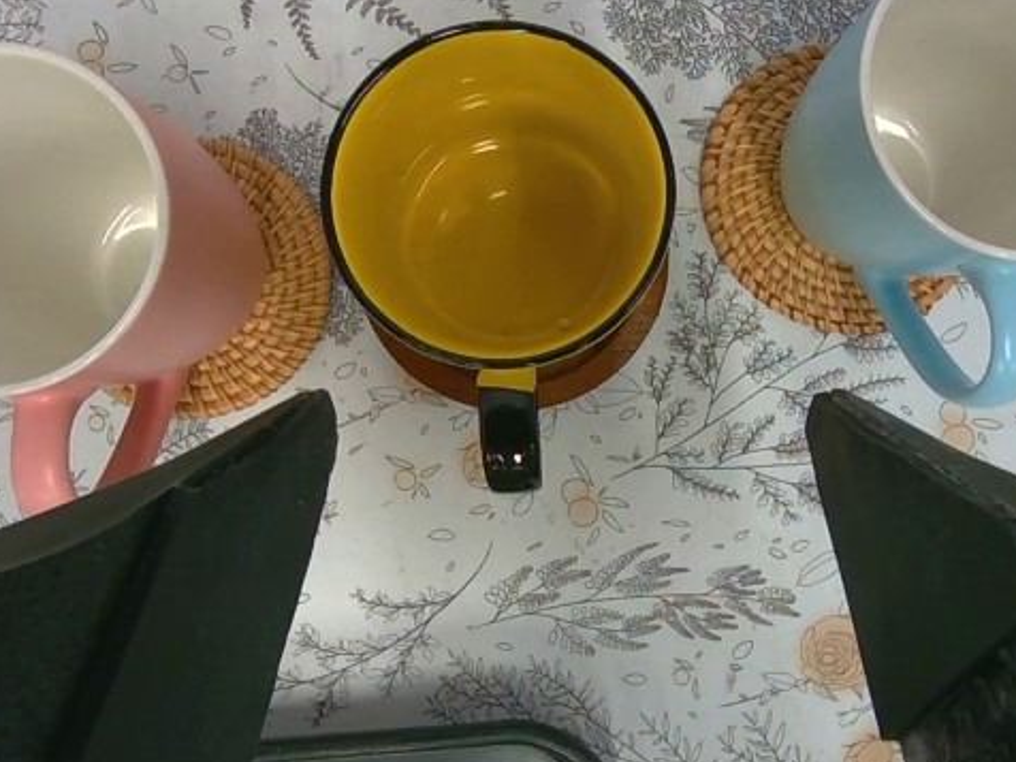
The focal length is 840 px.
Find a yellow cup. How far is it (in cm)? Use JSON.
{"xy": [498, 182], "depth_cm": 29.3}
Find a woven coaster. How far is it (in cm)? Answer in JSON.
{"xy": [773, 261], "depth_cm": 30.0}
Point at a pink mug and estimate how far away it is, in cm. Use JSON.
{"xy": [77, 255], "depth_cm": 27.3}
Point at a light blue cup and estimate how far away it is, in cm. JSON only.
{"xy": [987, 122], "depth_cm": 26.2}
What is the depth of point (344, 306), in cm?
29.8
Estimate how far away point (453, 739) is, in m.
0.284
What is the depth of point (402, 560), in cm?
29.3
